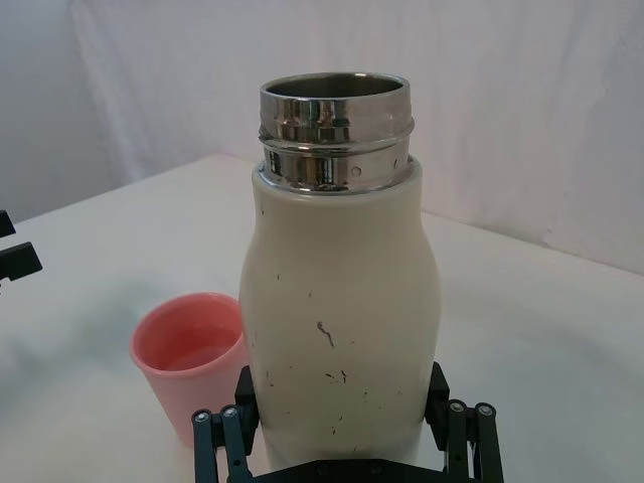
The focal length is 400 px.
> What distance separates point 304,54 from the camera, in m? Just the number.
0.522
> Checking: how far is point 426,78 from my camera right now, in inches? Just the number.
17.2
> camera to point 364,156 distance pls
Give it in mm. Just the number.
96
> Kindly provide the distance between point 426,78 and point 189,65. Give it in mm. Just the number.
440
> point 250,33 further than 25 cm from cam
Yes.
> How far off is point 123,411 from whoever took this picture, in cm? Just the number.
28.1
